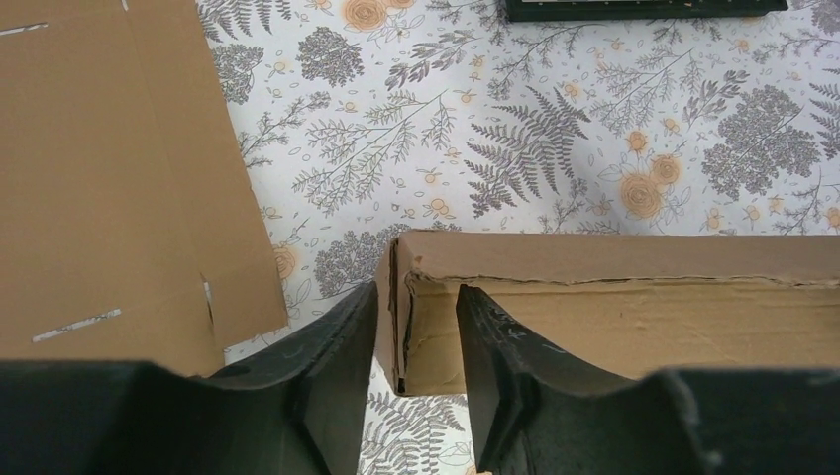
Distance from the fingertips to the cardboard at <646, 302>: 9 cm.
